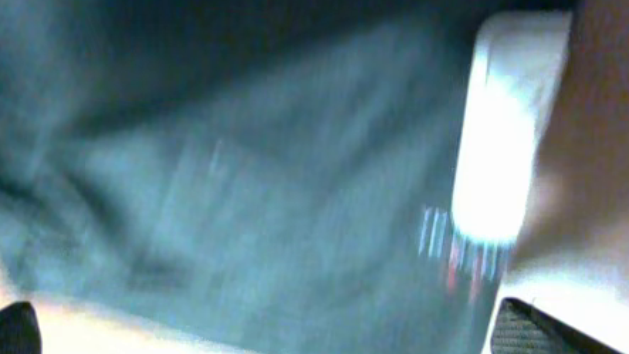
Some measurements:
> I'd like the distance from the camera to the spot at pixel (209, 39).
I'd say 105 millimeters.
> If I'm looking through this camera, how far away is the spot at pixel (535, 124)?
Depth: 94 millimeters.
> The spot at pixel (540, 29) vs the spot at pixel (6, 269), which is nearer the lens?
The spot at pixel (540, 29), I think.
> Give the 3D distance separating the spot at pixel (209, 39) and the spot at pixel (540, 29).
Looks like 67 millimeters.
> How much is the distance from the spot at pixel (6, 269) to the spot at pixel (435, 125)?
~166 millimeters
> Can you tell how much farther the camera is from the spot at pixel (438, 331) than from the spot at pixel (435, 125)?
I'd say 22 millimeters.
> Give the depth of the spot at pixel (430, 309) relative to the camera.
Roughly 120 millimeters from the viewpoint.
